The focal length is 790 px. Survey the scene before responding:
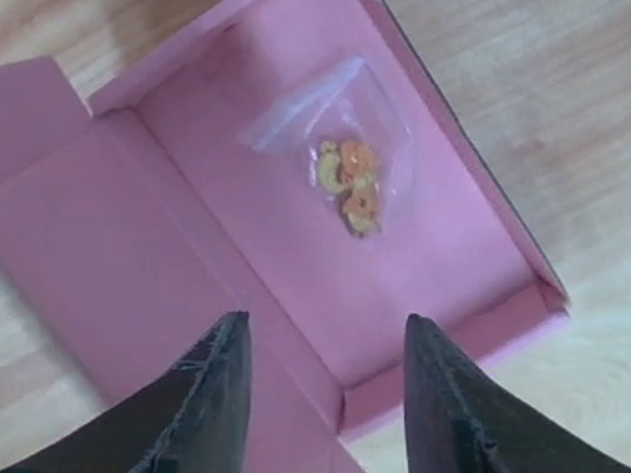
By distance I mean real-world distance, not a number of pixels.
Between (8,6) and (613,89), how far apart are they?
183 millimetres

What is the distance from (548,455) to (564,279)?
180mm

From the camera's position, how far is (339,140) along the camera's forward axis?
243 millimetres

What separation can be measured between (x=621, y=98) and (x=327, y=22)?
0.092 m

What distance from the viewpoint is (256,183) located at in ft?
0.813

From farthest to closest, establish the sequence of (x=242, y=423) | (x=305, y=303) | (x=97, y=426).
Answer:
(x=305, y=303) > (x=242, y=423) > (x=97, y=426)

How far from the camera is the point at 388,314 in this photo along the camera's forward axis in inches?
10.22

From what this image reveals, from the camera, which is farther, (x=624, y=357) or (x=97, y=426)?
(x=624, y=357)

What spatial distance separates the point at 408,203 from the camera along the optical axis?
248 millimetres

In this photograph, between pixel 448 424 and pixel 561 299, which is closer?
pixel 448 424

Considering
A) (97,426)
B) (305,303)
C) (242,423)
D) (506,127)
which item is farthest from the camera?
(305,303)

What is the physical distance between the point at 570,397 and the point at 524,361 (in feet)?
0.071

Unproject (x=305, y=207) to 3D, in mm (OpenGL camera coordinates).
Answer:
(-3, 9, -250)

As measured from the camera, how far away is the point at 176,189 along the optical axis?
0.779 ft

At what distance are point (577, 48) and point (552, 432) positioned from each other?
0.168 m

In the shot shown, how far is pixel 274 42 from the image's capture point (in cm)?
23.4

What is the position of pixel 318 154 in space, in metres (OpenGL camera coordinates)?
(0.001, 0.025, -0.244)

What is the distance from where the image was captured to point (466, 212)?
248 mm

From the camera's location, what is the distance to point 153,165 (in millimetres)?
232

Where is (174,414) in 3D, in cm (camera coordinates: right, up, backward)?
(-1.7, -2.1, -9.4)

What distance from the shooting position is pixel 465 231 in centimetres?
25.0

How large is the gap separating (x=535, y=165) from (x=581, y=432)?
0.320 ft

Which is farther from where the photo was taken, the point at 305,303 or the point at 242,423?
the point at 305,303
